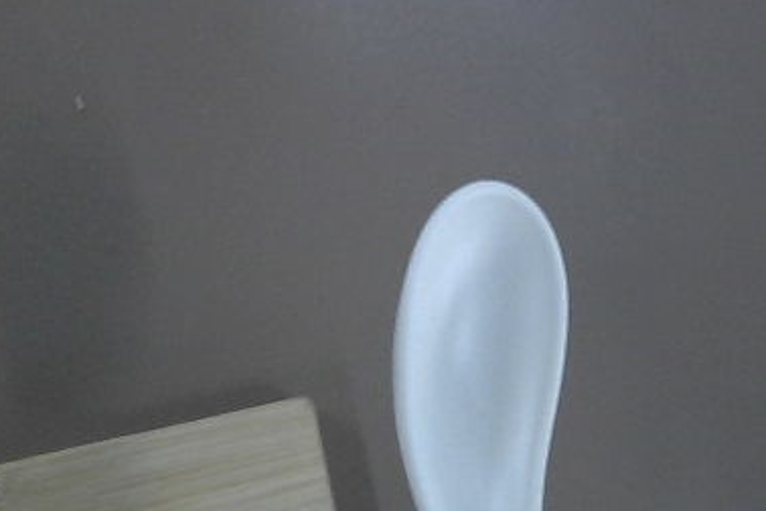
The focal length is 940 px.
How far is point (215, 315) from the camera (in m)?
0.27
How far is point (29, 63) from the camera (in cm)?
27.9
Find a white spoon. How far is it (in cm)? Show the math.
Position in the image: (481, 339)
Opposite edges: (408, 475), (544, 475)
Apparent size = 544 − 408 = 136 px
Actual size ≈ 2.5 cm
Distance from the camera = focal length × actual size ÷ apparent size = 940 × 2.5 ÷ 136 = 17.3 cm
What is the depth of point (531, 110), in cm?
31.5
